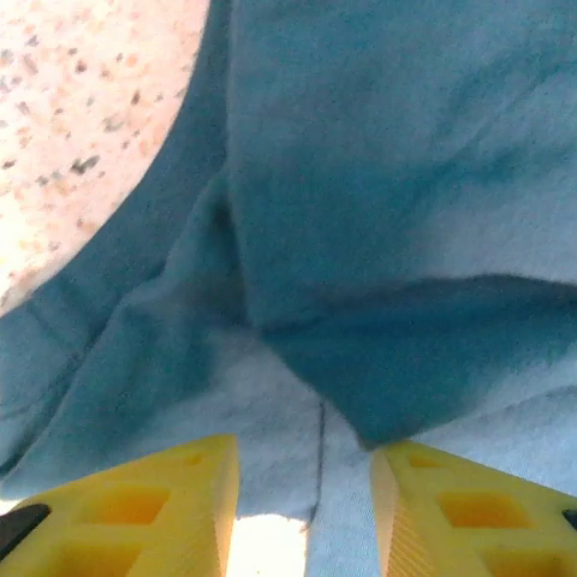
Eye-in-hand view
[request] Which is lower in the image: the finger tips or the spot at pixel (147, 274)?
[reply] the finger tips
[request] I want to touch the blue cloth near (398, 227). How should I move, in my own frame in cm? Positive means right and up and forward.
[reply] [+1.9, +4.0, +2.3]
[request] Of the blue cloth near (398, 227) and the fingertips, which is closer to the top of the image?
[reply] the blue cloth near (398, 227)
